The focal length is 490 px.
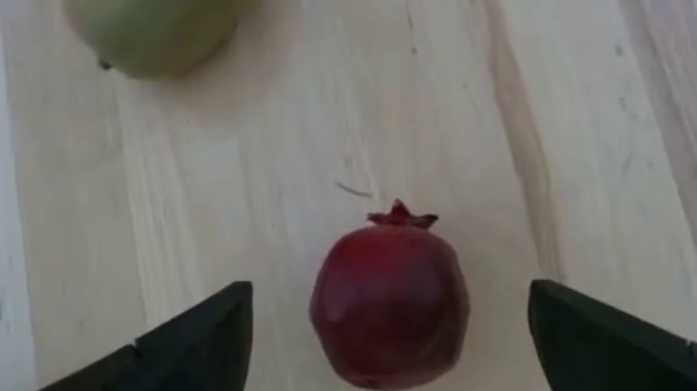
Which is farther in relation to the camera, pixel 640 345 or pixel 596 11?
pixel 596 11

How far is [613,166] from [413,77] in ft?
0.238

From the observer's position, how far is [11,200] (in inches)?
7.51

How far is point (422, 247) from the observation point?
129mm

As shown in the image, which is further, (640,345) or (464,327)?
(464,327)

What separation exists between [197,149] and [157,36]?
0.042 m

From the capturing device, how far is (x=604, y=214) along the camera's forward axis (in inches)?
6.14

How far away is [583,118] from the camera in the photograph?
0.162 m

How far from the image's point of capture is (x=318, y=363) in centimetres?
16.2

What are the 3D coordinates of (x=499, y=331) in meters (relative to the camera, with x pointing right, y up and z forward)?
(0.048, -0.044, 0.155)

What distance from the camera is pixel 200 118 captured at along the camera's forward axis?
18.4 cm

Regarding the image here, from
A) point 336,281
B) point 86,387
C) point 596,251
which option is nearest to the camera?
point 86,387

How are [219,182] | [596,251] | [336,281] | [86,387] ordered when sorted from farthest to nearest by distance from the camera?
[219,182], [596,251], [336,281], [86,387]

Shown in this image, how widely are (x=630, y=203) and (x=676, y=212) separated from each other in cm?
1.4

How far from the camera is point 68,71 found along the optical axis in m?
0.197

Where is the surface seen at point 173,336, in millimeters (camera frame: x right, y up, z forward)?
(-27, -22, 75)

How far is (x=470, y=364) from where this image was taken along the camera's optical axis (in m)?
0.154

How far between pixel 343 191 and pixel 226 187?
0.043 meters

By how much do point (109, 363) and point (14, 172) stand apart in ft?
0.540

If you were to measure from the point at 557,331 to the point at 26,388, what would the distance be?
0.186 metres

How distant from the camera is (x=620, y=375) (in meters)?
0.075

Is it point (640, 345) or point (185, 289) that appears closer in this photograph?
point (640, 345)

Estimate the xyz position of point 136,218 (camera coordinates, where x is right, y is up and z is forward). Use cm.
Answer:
(-8.0, -0.9, 18.1)
